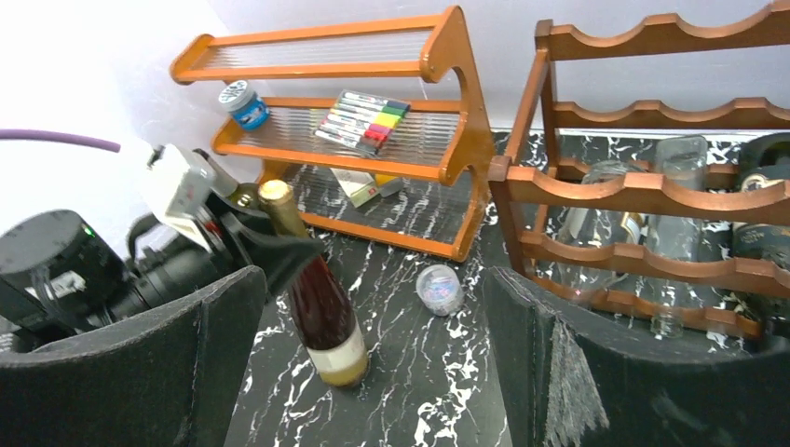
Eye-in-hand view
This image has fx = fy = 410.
[request] Determine how far the end effector tips are from the rack at (643, 193). Answer in metres.
[reply] About 0.260 metres
